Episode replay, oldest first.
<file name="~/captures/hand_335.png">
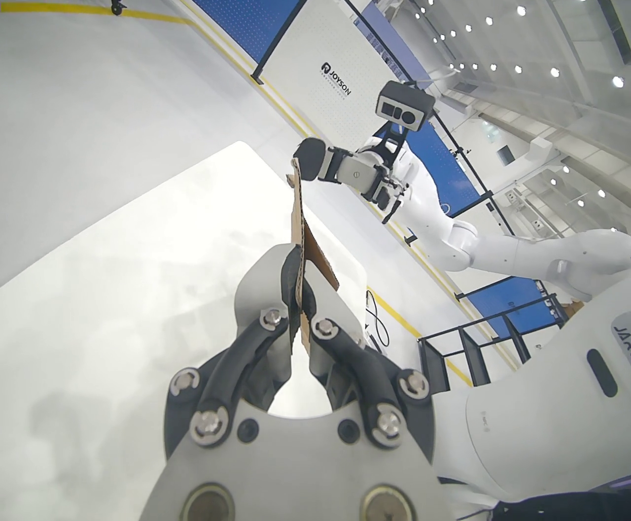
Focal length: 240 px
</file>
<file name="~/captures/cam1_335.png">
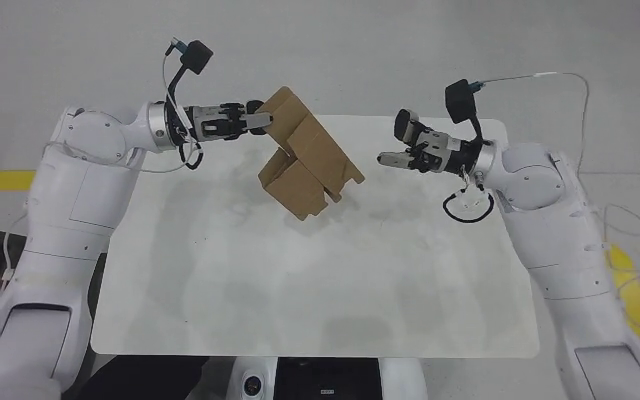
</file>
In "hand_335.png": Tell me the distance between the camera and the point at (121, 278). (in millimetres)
Estimated at 305mm.
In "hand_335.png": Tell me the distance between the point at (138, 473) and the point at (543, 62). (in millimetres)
Close to 6014mm.
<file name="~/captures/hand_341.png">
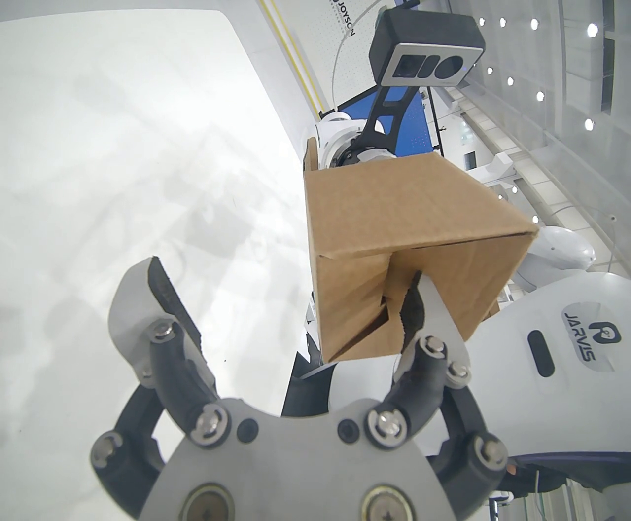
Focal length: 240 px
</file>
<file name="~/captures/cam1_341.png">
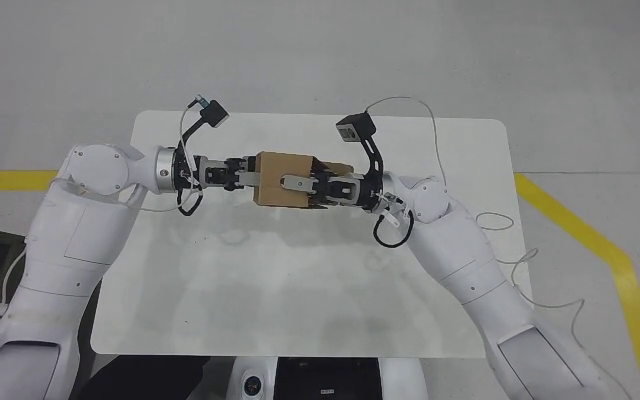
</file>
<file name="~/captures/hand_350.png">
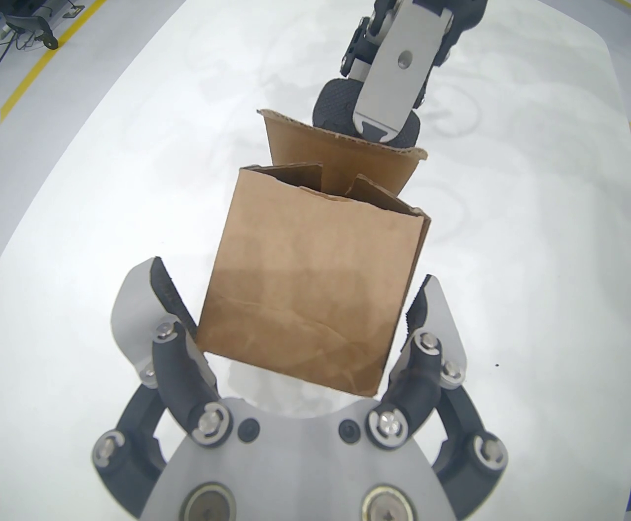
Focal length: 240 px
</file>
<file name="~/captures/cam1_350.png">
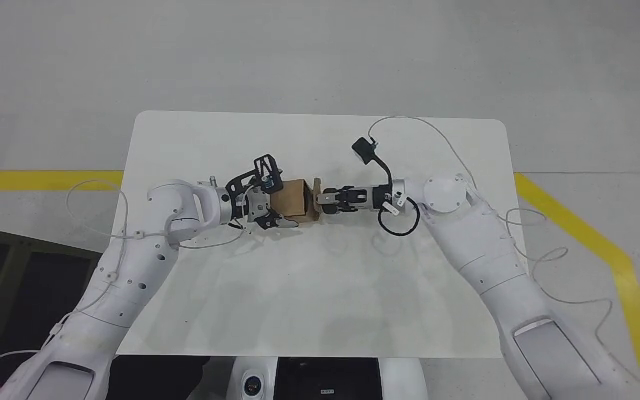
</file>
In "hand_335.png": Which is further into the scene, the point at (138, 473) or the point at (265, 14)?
The point at (265, 14), I'd say.
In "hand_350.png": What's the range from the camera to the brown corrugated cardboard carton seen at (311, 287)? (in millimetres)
The depth is 96mm.
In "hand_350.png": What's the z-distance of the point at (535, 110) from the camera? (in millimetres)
238mm from the camera.
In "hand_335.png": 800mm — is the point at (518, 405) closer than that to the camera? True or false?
True
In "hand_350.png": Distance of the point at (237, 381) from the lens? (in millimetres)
Maybe 160mm.
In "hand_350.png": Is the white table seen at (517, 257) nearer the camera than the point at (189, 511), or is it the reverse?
The point at (189, 511) is the nearer one.
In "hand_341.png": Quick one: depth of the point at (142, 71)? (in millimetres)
Looks like 296mm.
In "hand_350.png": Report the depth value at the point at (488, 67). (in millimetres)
The depth is 251mm.
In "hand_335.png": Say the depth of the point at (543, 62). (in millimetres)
About 3211mm from the camera.
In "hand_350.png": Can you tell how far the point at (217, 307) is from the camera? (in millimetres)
The depth is 96mm.
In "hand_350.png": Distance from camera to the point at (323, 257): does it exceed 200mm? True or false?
False
